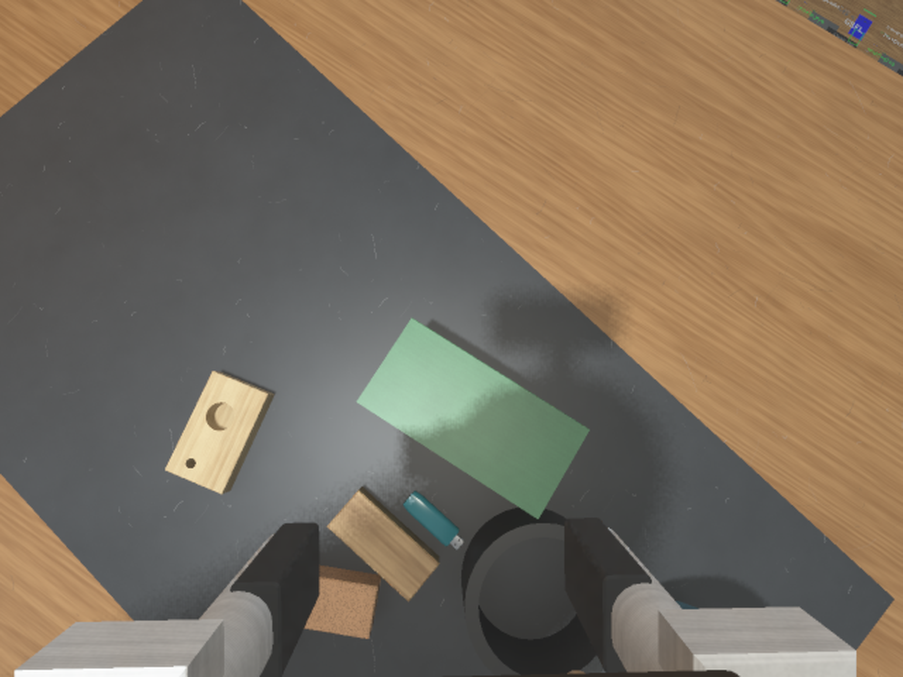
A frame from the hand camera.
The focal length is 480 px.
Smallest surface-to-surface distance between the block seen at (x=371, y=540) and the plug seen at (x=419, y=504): 0.008 meters
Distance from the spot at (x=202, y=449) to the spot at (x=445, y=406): 0.170 meters
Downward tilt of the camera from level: 82 deg
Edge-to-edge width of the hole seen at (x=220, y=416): 0.019 meters
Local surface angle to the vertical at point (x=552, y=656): 0 deg
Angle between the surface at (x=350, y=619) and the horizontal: 0 deg
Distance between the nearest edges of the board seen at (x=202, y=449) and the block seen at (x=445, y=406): 0.069 meters
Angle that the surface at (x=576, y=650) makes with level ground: 90 deg
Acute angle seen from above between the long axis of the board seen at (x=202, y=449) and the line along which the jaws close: 67 deg
